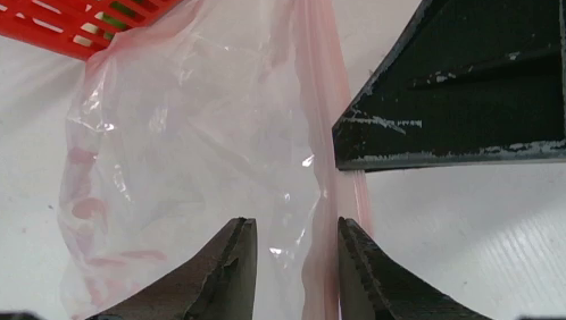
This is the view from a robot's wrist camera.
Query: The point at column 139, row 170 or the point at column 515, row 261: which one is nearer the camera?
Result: the point at column 515, row 261
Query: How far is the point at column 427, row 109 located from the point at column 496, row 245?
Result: About 21 cm.
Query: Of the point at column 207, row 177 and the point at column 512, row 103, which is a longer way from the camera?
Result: The point at column 207, row 177 is farther.
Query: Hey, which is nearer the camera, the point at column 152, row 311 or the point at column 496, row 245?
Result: the point at column 152, row 311
